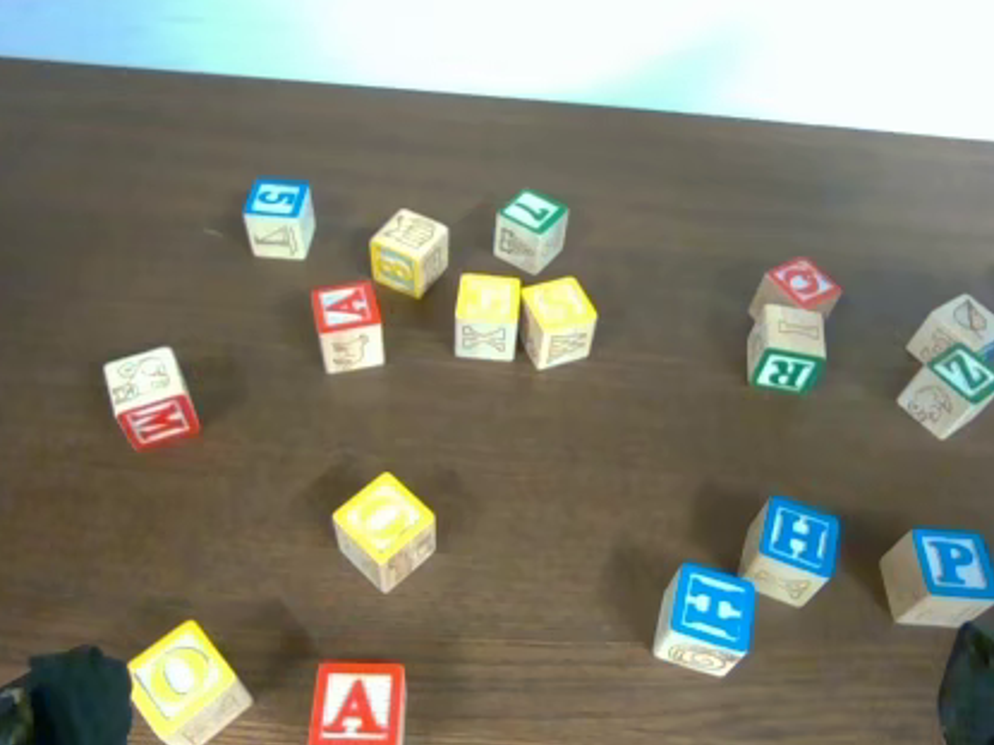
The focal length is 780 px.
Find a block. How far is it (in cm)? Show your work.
Location: (188, 693)
Opposite edges: (153, 647), (216, 731)
Apparent size = √((216 − 153)² + (731 − 647)²) = 105 px
Physical size ≈ 3.9 cm
Distance = focal length × physical size ÷ apparent size = 780 × 3.9 ÷ 105 = 29.0 cm
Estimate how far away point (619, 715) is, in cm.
30.4
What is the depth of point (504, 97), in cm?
55.7
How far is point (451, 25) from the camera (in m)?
0.52
